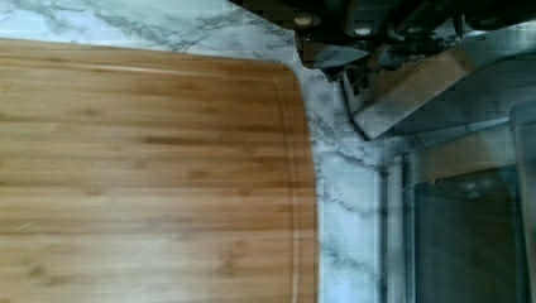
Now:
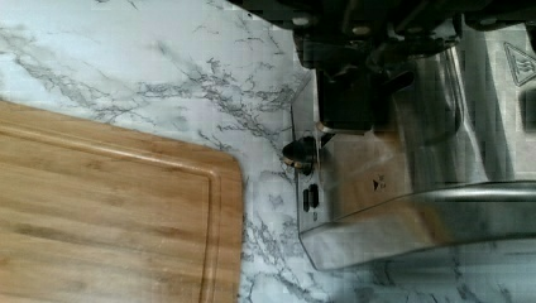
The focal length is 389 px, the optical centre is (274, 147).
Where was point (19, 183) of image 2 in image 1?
[136, 107]
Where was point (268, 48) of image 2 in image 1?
out of view
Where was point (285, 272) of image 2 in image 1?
[342, 148]
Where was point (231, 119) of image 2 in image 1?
[276, 38]
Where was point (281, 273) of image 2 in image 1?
[339, 150]
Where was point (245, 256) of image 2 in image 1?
[310, 142]
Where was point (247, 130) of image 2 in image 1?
[290, 46]
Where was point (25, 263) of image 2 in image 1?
[159, 163]
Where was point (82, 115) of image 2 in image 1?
[161, 51]
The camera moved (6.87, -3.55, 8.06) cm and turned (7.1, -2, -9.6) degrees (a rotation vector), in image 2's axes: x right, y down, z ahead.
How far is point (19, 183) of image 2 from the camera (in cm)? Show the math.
Match in image 1: (136, 107)
Lens distortion: small
Corrected for the turn = (136, 107) rotated by (-7.1, 2, 9.6) degrees = (157, 134)
Shift in x = 157 − 19 = 138 px
Pixels from centre = 157 − 274 = -117 px
Depth = (focal length × move right − pixels from centre × move ahead) / shift = (389 × 6.87 − (-117) × 8.06) / 138 = (2672.43 − (-943.02)) / 138 = 3615.45 / 138 = 26.2 cm
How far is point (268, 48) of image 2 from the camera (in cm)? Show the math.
Match in image 1: out of view, so can't triangulate
Depth by eye ≈ 37.5 cm
